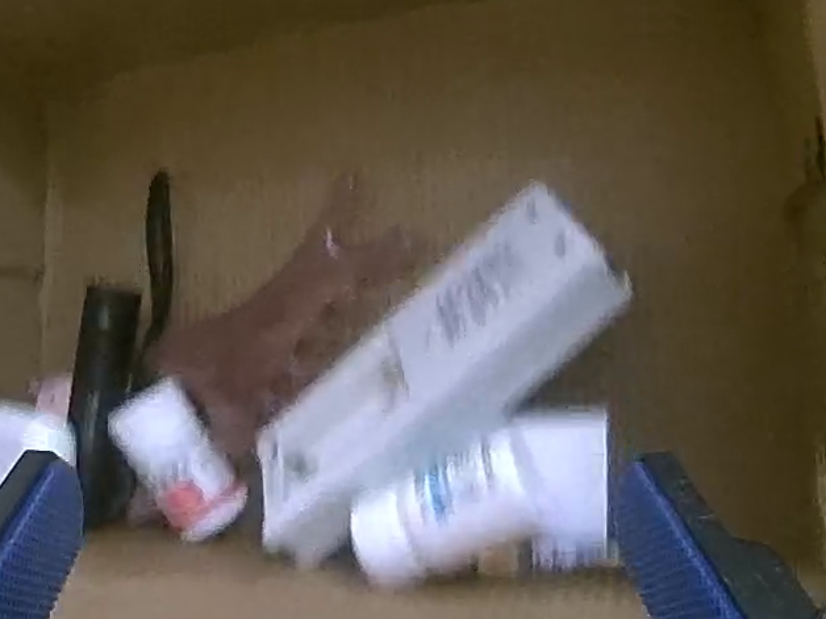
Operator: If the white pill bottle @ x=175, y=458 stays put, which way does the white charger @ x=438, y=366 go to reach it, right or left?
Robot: left
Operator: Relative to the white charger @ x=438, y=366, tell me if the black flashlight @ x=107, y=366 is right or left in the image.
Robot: left
